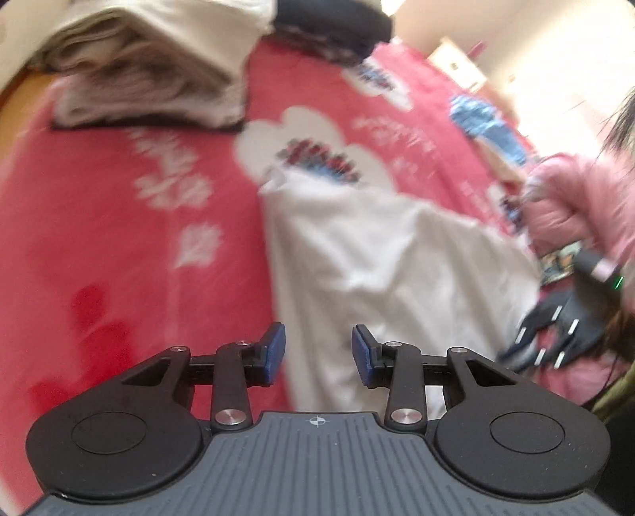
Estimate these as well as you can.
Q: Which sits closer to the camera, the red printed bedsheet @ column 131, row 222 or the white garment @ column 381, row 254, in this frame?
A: The red printed bedsheet
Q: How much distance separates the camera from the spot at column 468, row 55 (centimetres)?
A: Approximately 141.5cm
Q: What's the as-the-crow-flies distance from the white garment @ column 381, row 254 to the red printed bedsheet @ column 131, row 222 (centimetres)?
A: Approximately 25.2cm
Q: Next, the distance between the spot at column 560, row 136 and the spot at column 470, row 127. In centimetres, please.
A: Approximately 103.5cm
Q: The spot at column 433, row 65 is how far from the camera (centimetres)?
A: Approximately 94.8cm
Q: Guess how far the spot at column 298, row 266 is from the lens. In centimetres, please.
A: Approximately 27.2cm
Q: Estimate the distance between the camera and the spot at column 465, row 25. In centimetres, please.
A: Approximately 135.6cm
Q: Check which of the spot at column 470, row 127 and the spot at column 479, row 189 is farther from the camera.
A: The spot at column 470, row 127
